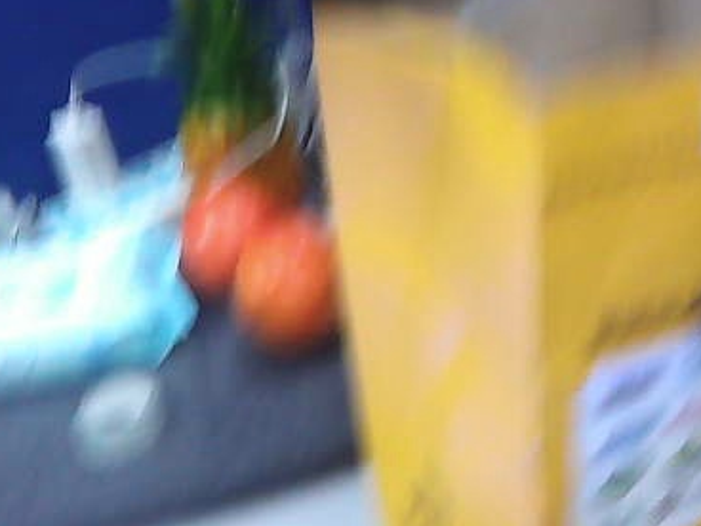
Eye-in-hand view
How far do you reckon pixel 189,235 is from pixel 267,401 (inches)? No need to be exact.

6 inches

How far do you reckon pixel 273,416 is from pixel 665,185 (inches)? No need to be exact.

13 inches

How far do you reckon pixel 370,168 is from pixel 261,296 (inches)? No need to be exact.

11 inches

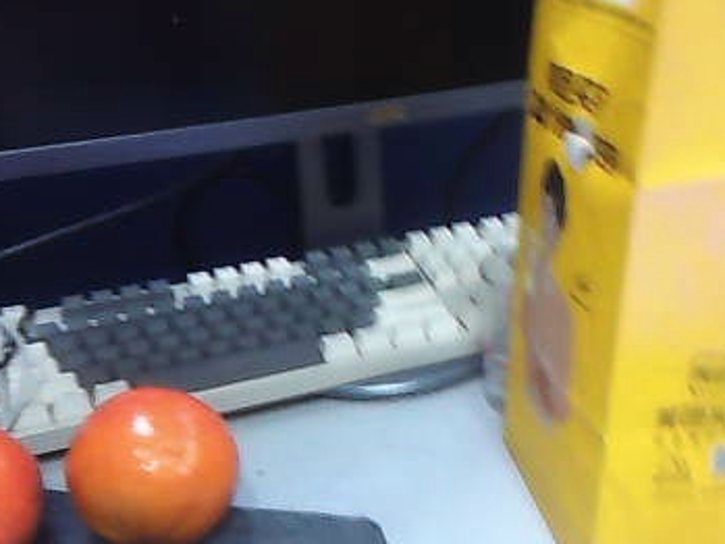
How far do you reckon pixel 674,385 is from pixel 17,416 (inches)? No need to be exact.

15 inches

How far do you reckon pixel 370,133 is from pixel 645,482 (inches)? No need to be exact.

15 inches

How far do you reckon pixel 266,206 is from pixel 360,183 (inches)? No need to be exact.

3 inches

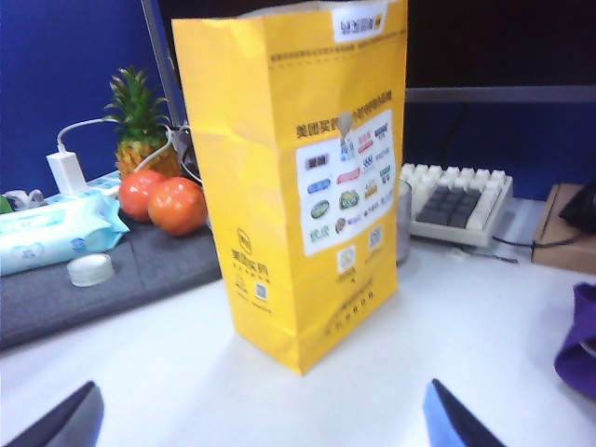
How far do you reckon pixel 242,72 is from pixel 31,343 (inches)? No need to be exact.

15 inches

How far do you reckon pixel 536,90 is from pixel 216,413 (inches)? No need to be exact.

17 inches

How far do you reckon pixel 401,376 is from pixel 477,206 (inches)? No need to be exact.

10 inches

